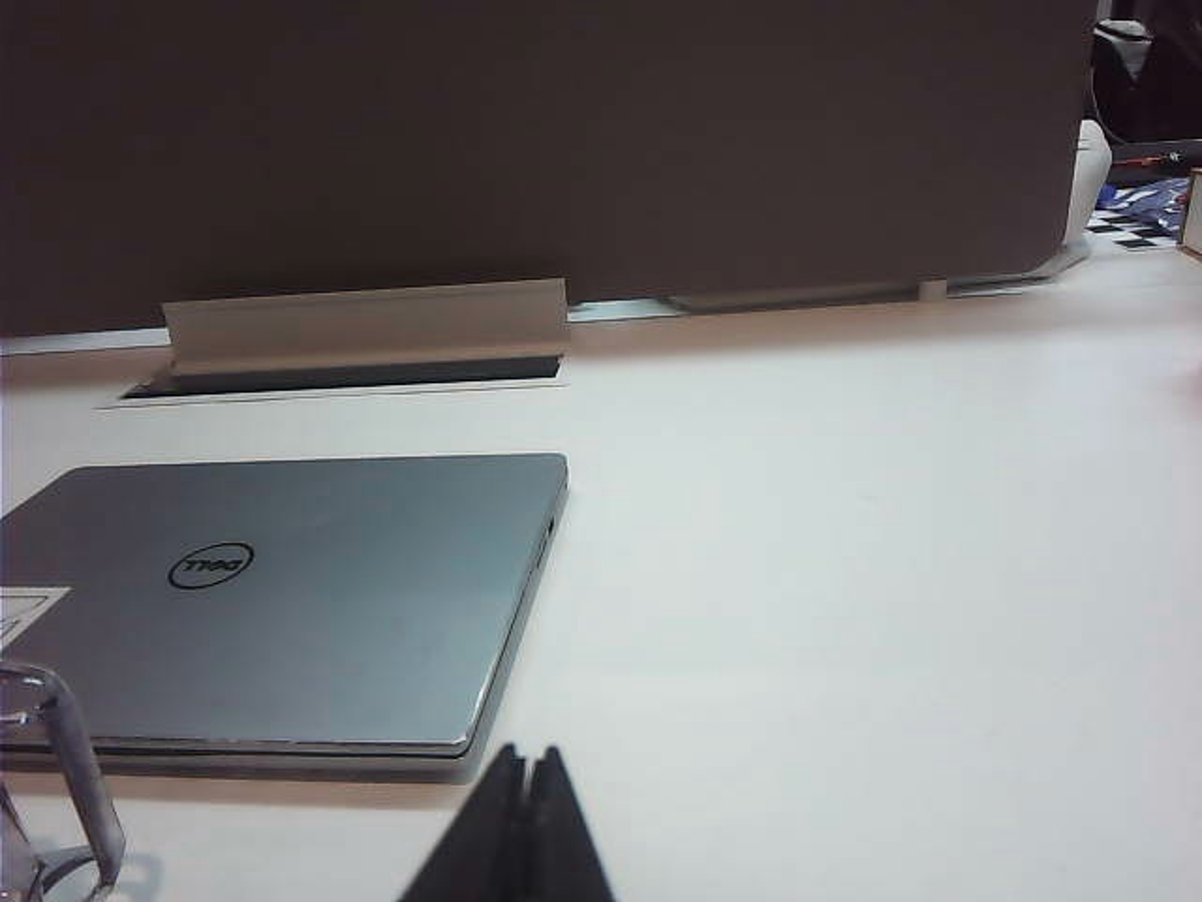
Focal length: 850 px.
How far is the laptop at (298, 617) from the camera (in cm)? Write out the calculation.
True size ≈ 23.1 cm
Endpoints: (36, 617), (524, 617)
Size in the image = 524 - 36 = 488 px
Depth = focal length · true size / size in the image = 850 · 23.1 / 488 = 40.2 cm
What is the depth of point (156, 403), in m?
0.70
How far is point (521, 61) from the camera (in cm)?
66.8
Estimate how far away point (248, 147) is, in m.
0.72
